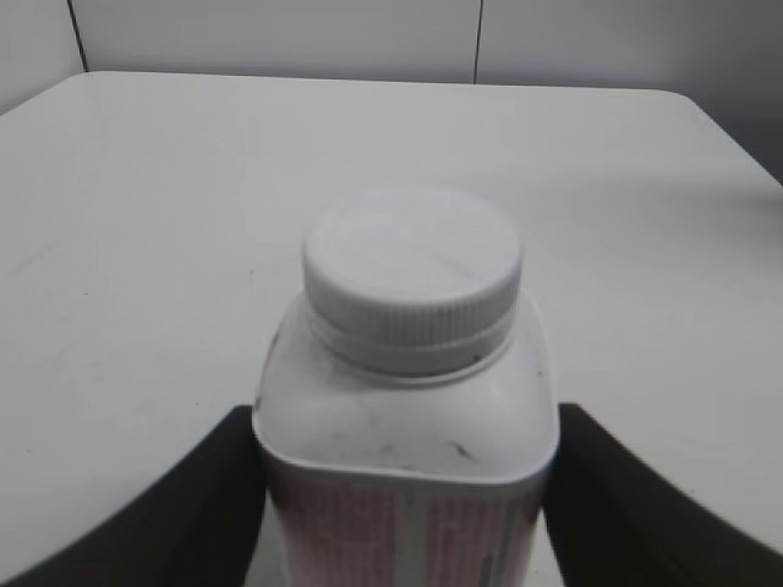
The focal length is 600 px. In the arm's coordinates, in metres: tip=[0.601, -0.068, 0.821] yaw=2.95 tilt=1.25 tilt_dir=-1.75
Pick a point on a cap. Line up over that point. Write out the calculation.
Cap: pixel (412, 275)
Where the gripper would land: (403, 432)
Error right in the image ≈ 0.002 m
Error up in the image ≈ -0.002 m
Image right, in the arm's axes = (cos(yaw), sin(yaw)) = (cos(2.95), sin(2.95)) = (-0.982, 0.190)
Image up, in the arm's axes = (-sin(yaw), cos(yaw)) = (-0.190, -0.982)
Move = error right × image right + error up × image up = 0.002 × (-0.982, 0.190) + (-0.002) × (-0.190, -0.982) = (-0.002, 0.002) m
New position = tip + move = (0.601, -0.068) + (-0.002, 0.002) = (0.599, -0.066) m
Distance to move = √((-0.002)² + 0.002²) = 0.003 m
Lined up to begin with (within 0.02 m)? 0.003 < 0.02, so yes
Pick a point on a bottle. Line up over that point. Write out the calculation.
Bottle: pixel (404, 422)
Where the gripper would land: (403, 432)
Error right in the image ≈ 0.001 m
Error up in the image ≈ -0.014 m
Image right, in the arm's axes = (cos(yaw), sin(yaw)) = (cos(2.95), sin(2.95)) = (-0.982, 0.190)
Image up, in the arm's axes = (-sin(yaw), cos(yaw)) = (-0.190, -0.982)
Move = error right × image right + error up × image up = 0.001 × (-0.982, 0.190) + (-0.014) × (-0.190, -0.982) = (0.002, 0.014) m
New position = tip + move = (0.601, -0.068) + (0.002, 0.014) = (0.603, -0.054) m
Distance to move = √(0.002² + 0.014²) = 0.014 m
Lined up to begin with (within 0.02 m)? 0.014 < 0.02, so yes
